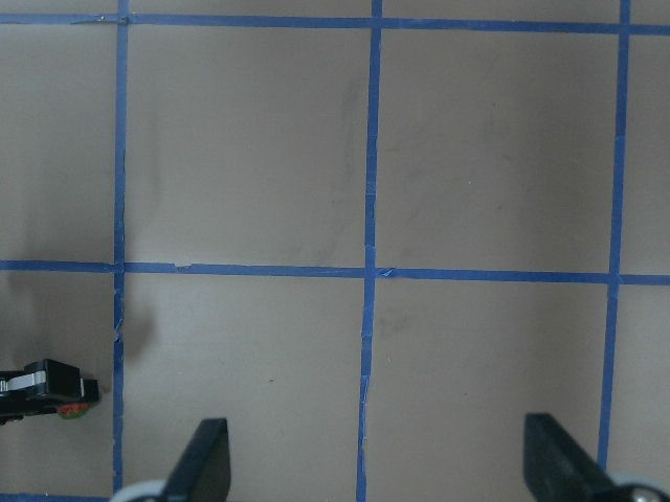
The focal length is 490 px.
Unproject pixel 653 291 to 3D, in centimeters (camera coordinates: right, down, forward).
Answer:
(31.0, 3.8, 47.3)

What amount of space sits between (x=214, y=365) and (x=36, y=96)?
0.311m

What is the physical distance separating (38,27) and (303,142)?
0.276m

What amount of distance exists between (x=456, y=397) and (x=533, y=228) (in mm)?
182

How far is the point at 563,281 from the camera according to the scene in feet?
1.552

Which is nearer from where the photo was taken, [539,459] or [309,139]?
[539,459]

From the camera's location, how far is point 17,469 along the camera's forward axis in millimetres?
485

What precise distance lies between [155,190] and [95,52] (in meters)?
0.143

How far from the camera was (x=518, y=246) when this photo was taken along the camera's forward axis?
1.546 feet

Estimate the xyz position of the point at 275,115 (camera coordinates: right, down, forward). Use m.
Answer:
(-0.058, -0.131, 0.465)

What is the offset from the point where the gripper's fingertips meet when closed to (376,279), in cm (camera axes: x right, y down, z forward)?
(2.7, -3.1, 31.3)

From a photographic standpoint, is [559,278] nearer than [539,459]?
No

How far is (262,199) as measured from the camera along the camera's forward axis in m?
0.470

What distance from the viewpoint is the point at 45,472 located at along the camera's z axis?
1.592 ft

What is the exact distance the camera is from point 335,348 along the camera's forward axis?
47.8cm

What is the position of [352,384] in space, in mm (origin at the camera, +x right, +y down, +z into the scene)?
(16, 130, 480)

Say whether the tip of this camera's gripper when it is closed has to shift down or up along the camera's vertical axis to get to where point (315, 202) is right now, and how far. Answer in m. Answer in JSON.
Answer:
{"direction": "up", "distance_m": 0.107}

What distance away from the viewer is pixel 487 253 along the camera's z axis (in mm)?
472

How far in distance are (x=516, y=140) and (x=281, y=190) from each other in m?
0.231

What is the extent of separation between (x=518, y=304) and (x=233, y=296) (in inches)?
10.95

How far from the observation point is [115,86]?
1.523ft

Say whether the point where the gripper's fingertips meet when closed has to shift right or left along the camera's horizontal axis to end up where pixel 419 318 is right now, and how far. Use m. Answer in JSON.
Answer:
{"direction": "right", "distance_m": 0.069}

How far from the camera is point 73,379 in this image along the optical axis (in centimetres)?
40.3

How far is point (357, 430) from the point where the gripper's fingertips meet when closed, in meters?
0.343

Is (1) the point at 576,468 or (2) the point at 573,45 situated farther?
(2) the point at 573,45
